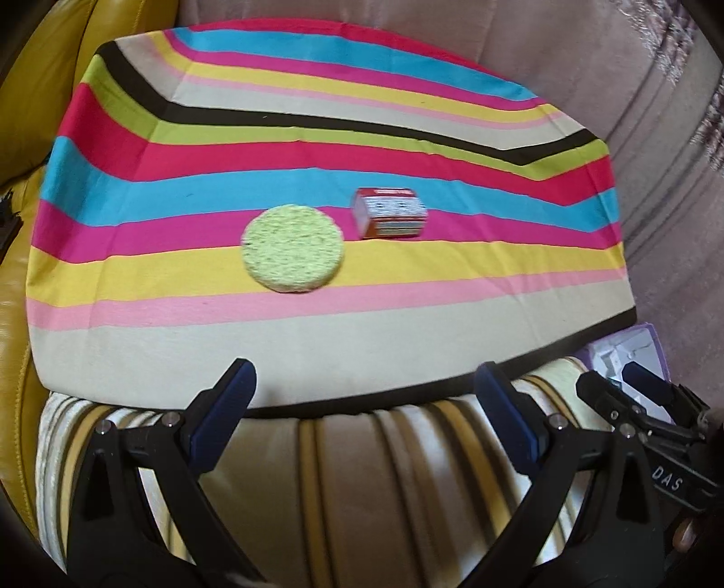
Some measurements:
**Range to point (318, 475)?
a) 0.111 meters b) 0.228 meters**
a

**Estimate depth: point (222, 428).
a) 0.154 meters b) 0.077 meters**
b

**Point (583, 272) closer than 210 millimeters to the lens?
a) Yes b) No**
b

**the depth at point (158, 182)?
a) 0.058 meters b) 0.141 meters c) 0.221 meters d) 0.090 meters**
c

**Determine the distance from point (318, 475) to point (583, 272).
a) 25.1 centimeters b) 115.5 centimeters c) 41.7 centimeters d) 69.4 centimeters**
c

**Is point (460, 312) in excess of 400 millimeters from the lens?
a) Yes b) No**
b

